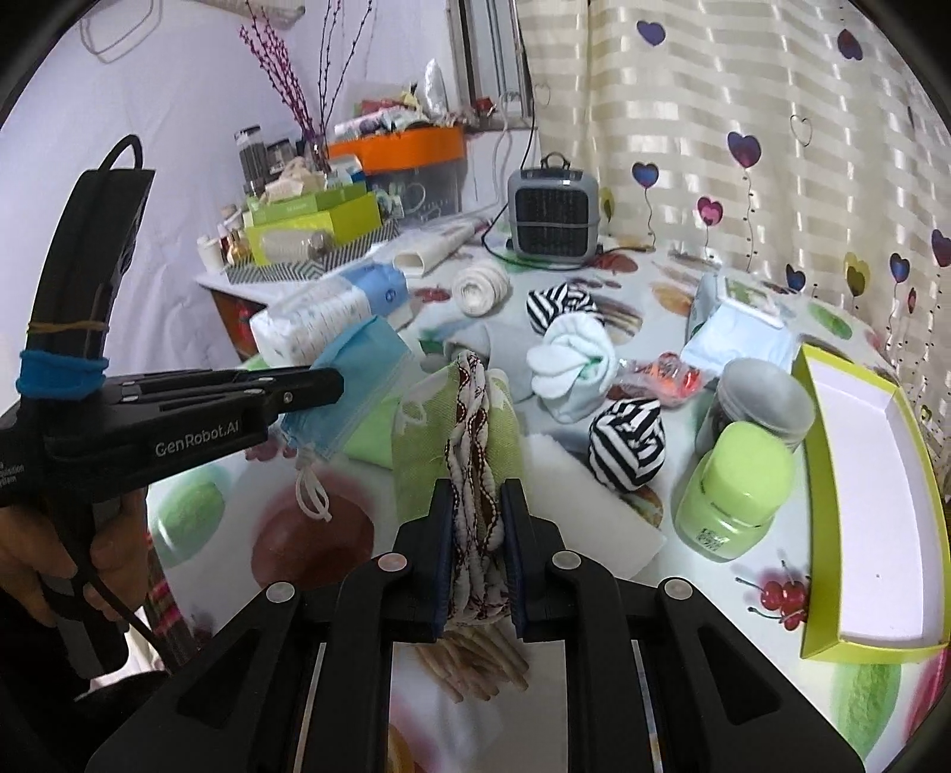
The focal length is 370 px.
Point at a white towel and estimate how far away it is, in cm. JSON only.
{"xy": [572, 366], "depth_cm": 21.7}
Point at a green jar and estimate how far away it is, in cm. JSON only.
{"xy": [737, 487], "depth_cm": 12.6}
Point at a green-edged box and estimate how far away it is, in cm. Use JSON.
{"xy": [312, 202], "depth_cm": 52.3}
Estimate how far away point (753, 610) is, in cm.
12.6
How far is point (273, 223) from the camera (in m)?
0.57
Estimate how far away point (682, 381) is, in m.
0.22
